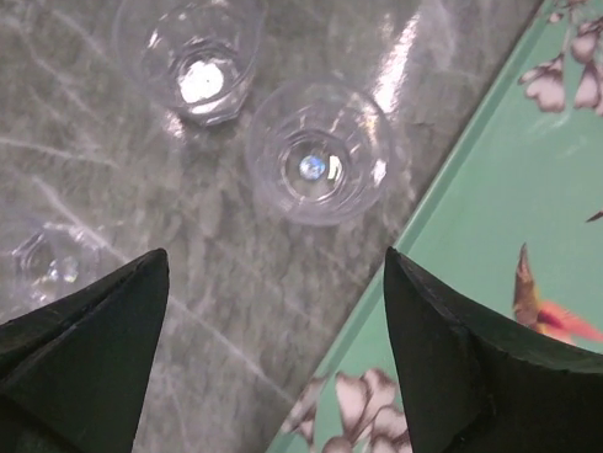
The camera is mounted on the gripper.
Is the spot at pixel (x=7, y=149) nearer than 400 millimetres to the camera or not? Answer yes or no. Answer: yes
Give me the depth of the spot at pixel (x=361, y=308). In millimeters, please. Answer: 265 millimetres
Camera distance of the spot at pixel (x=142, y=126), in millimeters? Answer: 272 millimetres
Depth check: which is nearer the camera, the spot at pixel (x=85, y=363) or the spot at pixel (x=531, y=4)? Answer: the spot at pixel (x=85, y=363)
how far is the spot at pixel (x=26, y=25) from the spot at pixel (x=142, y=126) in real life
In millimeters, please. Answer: 92 millimetres
